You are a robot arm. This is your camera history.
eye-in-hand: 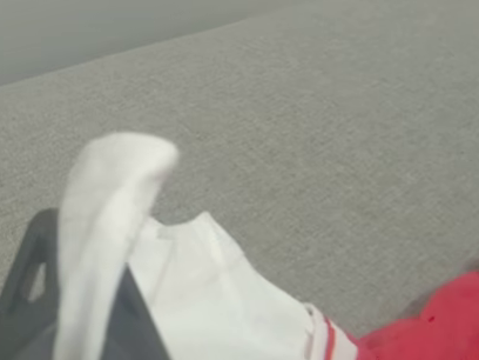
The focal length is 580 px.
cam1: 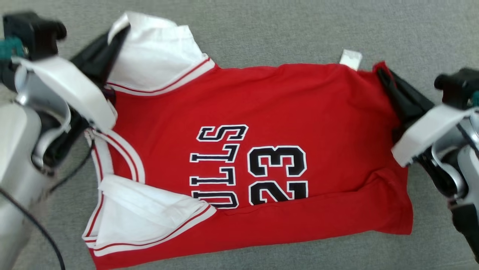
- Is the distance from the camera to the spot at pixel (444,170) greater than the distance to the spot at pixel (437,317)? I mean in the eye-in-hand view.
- yep
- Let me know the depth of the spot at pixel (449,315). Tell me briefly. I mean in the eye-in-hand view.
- Maybe 25.9 cm.
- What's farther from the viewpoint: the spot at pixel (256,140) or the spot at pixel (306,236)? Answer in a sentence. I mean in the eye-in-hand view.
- The spot at pixel (256,140), it's more distant.
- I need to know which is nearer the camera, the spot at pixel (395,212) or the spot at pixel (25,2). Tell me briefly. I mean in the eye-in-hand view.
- The spot at pixel (395,212), it seems.
